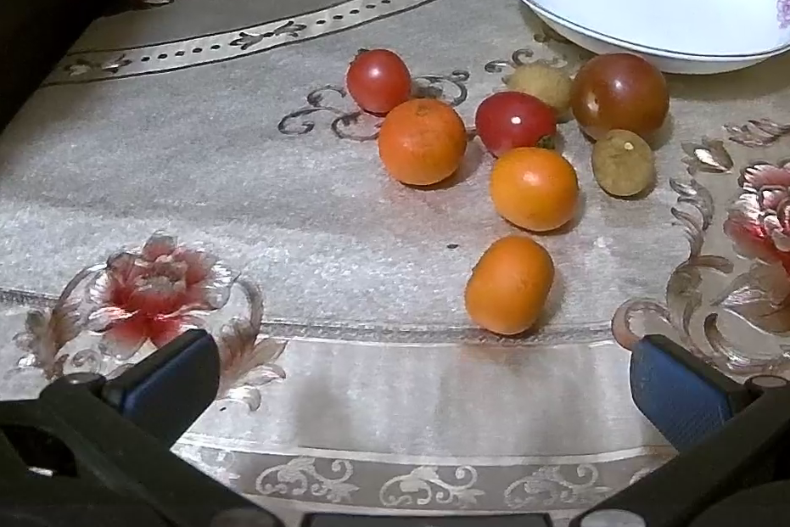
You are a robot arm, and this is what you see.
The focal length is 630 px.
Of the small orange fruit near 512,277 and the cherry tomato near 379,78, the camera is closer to the small orange fruit.
